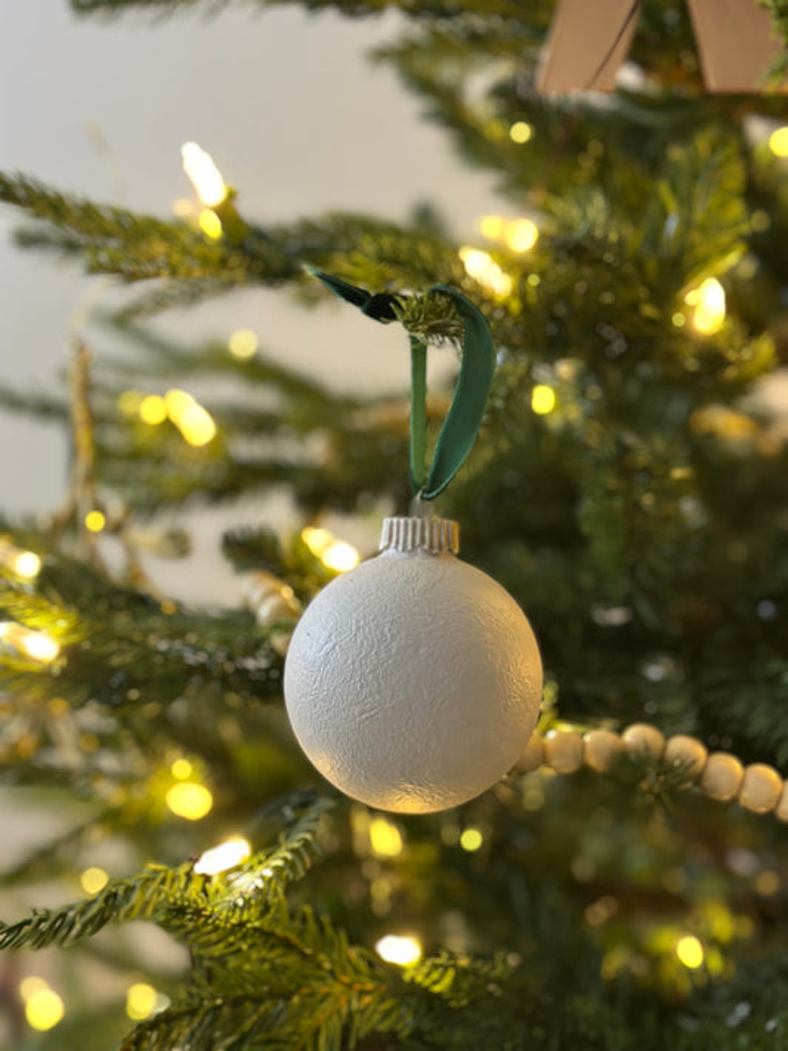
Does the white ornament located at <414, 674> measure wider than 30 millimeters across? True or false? true
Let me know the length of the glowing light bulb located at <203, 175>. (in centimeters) 2.2
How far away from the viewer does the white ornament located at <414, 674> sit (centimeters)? 29.3
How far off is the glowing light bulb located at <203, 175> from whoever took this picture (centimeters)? 37.7
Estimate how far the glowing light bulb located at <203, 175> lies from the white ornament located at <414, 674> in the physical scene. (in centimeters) 18.1
